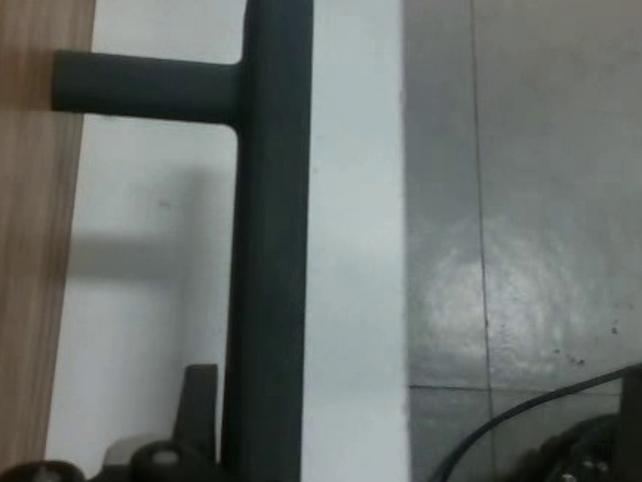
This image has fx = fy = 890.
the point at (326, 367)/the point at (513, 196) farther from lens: the point at (513, 196)
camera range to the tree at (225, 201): not in the image
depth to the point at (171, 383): 25.3 centimeters
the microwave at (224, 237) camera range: no microwave in this image
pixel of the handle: (269, 245)
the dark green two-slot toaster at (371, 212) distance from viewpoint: not visible
